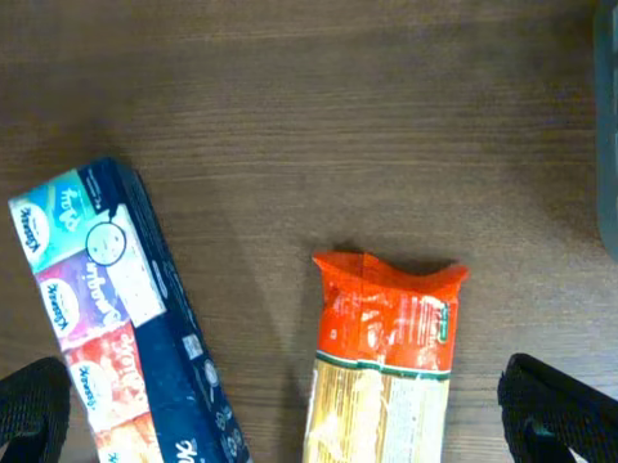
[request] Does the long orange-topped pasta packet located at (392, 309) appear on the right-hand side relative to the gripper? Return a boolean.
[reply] True
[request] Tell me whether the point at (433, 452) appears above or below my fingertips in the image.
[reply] Below.
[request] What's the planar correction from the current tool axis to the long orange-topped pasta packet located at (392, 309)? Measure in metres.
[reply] Right 0.057 metres, then down 0.079 metres.
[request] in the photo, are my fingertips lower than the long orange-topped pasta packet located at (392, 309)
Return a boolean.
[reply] True.
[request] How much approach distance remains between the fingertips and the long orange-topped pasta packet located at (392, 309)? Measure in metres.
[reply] 0.133 metres.
